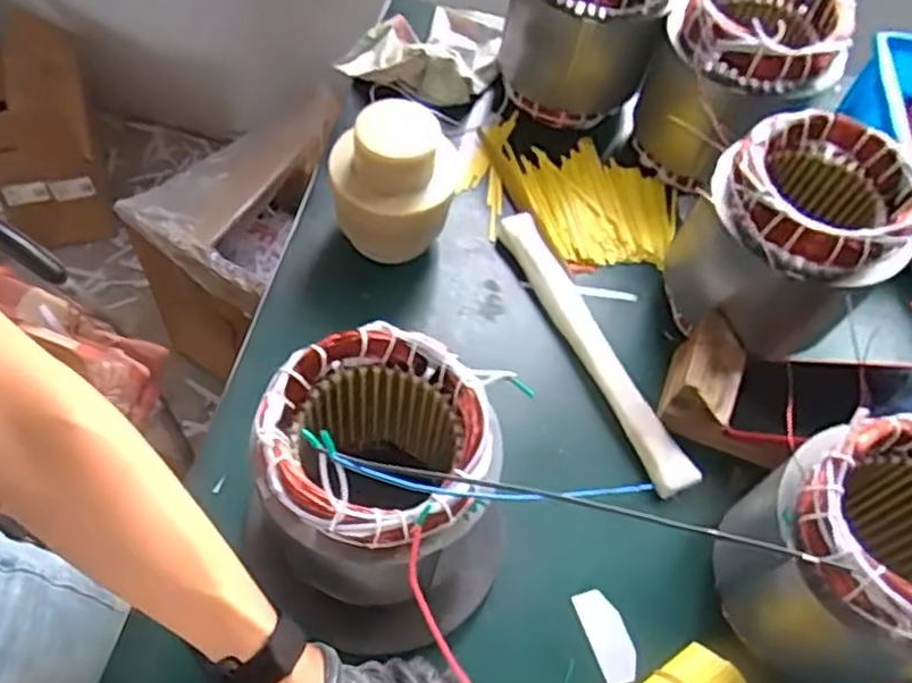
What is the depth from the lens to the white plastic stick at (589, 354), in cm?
65.0
